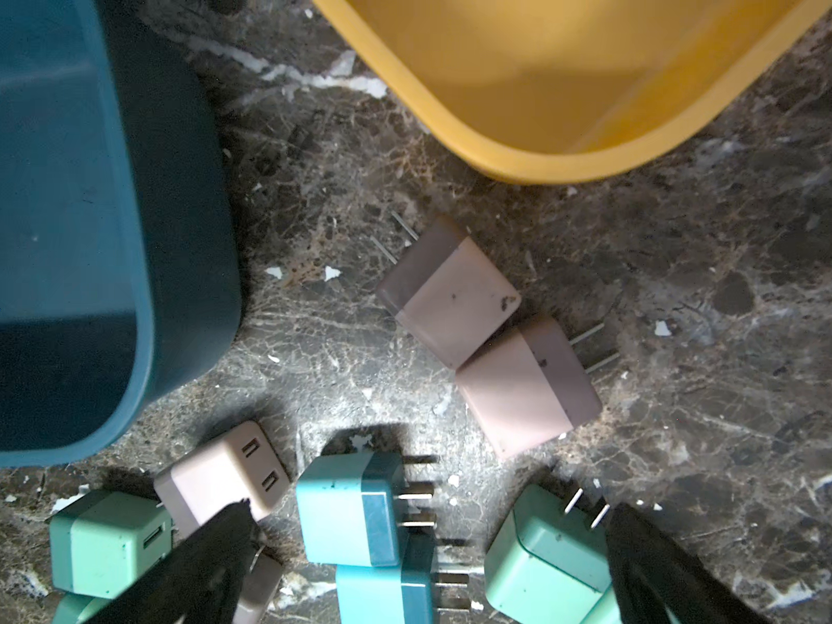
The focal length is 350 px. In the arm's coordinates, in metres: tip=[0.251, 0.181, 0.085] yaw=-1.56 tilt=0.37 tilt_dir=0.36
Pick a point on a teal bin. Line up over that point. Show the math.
Teal bin: pixel (85, 271)
Spot straight below the gripper: (447, 411)
Gap right in the picture: about -0.182 m
Gap up in the picture: about 0.061 m
Picture right, in the arm's axes = (cos(yaw), sin(yaw)) = (cos(-1.56), sin(-1.56)) = (0.011, -1.000)
Picture up, in the arm's axes = (-sin(yaw), cos(yaw)) = (1.000, 0.011)
Move = gap right * picture right + gap up * picture up = -0.182 * (0.011, -1.000) + 0.061 * (1.000, 0.011) = (0.059, 0.183) m
New position = tip + move = (0.251, 0.181) + (0.059, 0.183) = (0.310, 0.364) m
Length of the move = sqrt(0.059^2 + 0.183^2) = 0.192 m
Lined up already (within 0.02 m)? 0.192 >= 0.02, so no
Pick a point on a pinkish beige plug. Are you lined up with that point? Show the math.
Pinkish beige plug: pixel (230, 471)
Spot straight below the gripper: (447, 411)
Gap right in the picture: about -0.095 m
Gap up in the picture: about -0.021 m
Picture right, in the arm's axes = (cos(yaw), sin(yaw)) = (cos(-1.56), sin(-1.56)) = (0.011, -1.000)
Picture up, in the arm's axes = (-sin(yaw), cos(yaw)) = (1.000, 0.011)
Move = gap right * picture right + gap up * picture up = -0.095 * (0.011, -1.000) + (-0.021) * (1.000, 0.011) = (-0.022, 0.095) m
New position = tip + move = (0.251, 0.181) + (-0.022, 0.095) = (0.229, 0.276) m
Length of the move = sqrt((-0.022)^2 + 0.095^2) = 0.098 m
Lined up (within 0.02 m)? 0.098 >= 0.02, so no
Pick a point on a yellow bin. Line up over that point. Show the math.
Yellow bin: pixel (556, 89)
Spot straight below the gripper: (447, 411)
Gap right in the picture: about 0.042 m
Gap up in the picture: about 0.131 m
Picture right, in the arm's axes = (cos(yaw), sin(yaw)) = (cos(-1.56), sin(-1.56)) = (0.011, -1.000)
Picture up, in the arm's axes = (-sin(yaw), cos(yaw)) = (1.000, 0.011)
Move = gap right * picture right + gap up * picture up = 0.042 * (0.011, -1.000) + 0.131 * (1.000, 0.011) = (0.131, -0.041) m
New position = tip + move = (0.251, 0.181) + (0.131, -0.041) = (0.382, 0.140) m
Length of the move = sqrt(0.131^2 + (-0.041)^2) = 0.137 m
Lined up already (within 0.02 m)? 0.137 >= 0.02, so no
